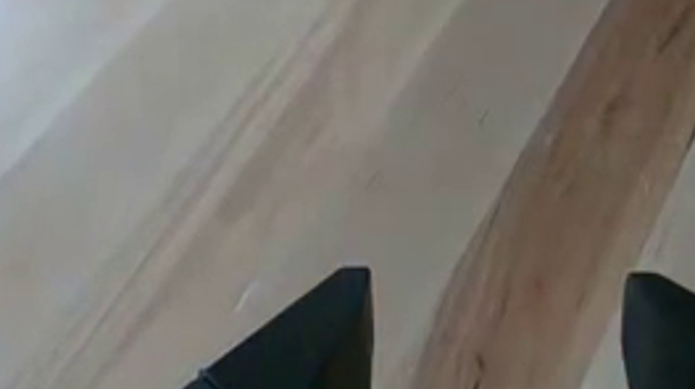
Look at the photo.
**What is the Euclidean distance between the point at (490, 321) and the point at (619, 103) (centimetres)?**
8.3 centimetres

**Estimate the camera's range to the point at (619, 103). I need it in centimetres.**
25.7 centimetres

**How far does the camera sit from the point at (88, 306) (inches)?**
9.6 inches

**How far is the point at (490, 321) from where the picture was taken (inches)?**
8.9 inches

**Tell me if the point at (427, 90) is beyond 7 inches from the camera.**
yes

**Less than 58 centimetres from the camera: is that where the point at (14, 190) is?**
yes

